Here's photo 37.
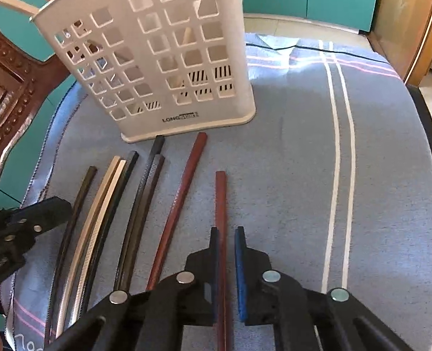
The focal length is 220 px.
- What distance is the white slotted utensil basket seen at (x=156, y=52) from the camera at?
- 13.6 cm
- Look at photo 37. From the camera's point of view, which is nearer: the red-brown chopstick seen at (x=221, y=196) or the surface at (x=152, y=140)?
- the red-brown chopstick seen at (x=221, y=196)
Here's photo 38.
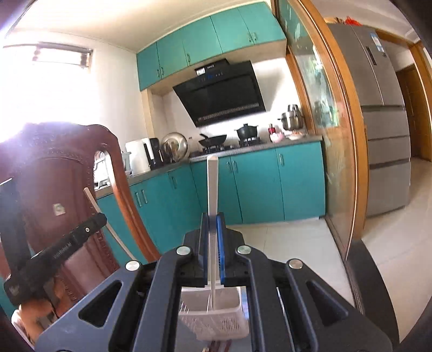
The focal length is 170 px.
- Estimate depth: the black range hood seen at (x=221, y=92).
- 153.9 cm
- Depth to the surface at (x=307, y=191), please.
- 126.2 cm
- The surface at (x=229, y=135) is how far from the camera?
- 172.2 cm
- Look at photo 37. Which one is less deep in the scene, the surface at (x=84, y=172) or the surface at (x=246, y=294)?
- the surface at (x=246, y=294)
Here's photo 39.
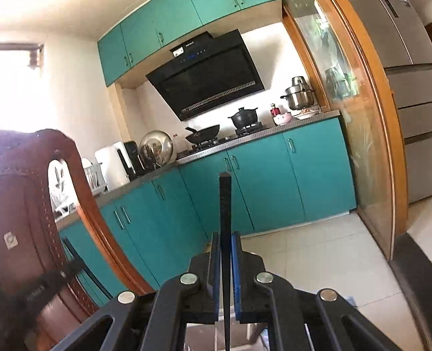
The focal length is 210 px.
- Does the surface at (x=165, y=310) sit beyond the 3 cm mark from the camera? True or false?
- true
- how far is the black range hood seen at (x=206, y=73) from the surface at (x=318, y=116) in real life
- 93.8 cm
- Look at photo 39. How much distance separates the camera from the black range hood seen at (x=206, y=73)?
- 153.4 cm
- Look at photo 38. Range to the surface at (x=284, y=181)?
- 131.1 cm
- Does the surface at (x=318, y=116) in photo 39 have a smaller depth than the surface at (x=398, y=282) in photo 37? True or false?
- false
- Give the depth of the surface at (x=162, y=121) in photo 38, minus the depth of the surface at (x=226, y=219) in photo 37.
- 168.7 cm
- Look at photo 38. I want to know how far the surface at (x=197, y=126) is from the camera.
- 182.7 cm
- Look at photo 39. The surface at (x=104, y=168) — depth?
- 97.6 cm
